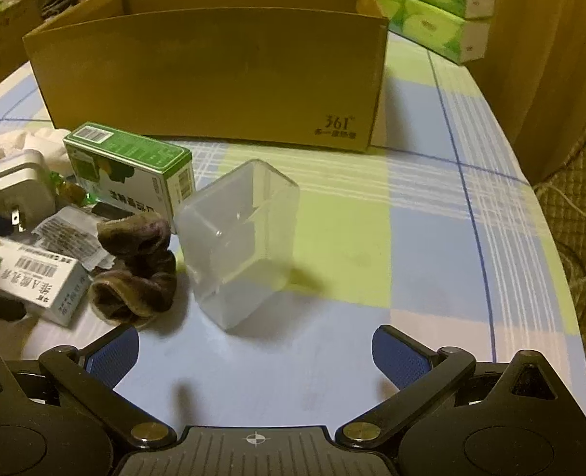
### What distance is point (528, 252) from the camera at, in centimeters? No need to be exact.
26

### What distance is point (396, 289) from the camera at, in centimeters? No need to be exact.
23

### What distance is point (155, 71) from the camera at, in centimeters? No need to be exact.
27

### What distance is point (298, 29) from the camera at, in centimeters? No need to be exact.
24

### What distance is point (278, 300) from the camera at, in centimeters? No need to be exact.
22

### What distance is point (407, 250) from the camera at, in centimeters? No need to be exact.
25

